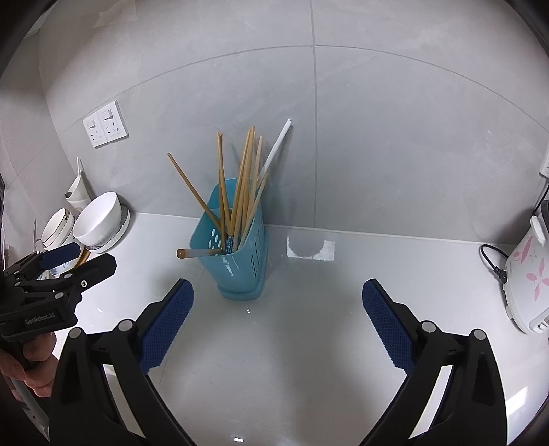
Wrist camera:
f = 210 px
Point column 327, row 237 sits 16.3 in from the camera.
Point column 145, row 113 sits 11.5 in from the camera.
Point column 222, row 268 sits 10.4 in from the camera.
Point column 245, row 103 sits 10.5 in from the camera.
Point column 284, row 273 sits 14.4 in from the camera.
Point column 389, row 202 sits 13.4 in from the camera.
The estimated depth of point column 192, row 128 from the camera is 12.2 in.
